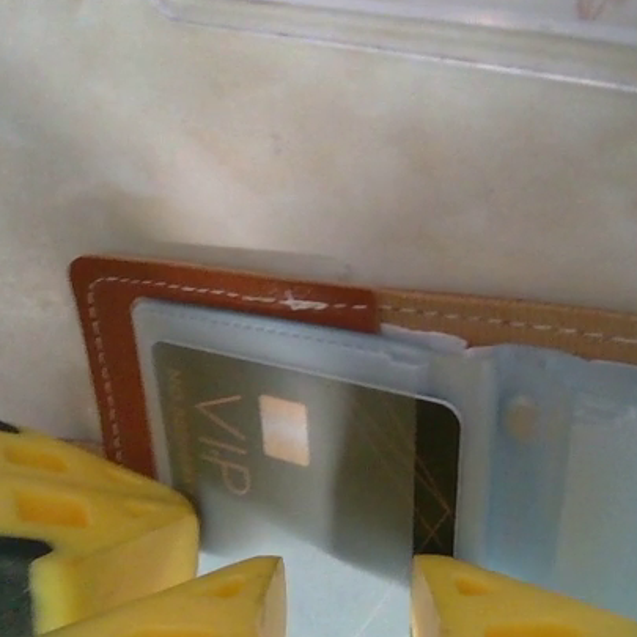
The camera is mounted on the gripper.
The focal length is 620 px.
> fingertips—the dark credit card marked VIP @ column 291, row 439 distance? Reply in plain English.
Close to 0.024 m.
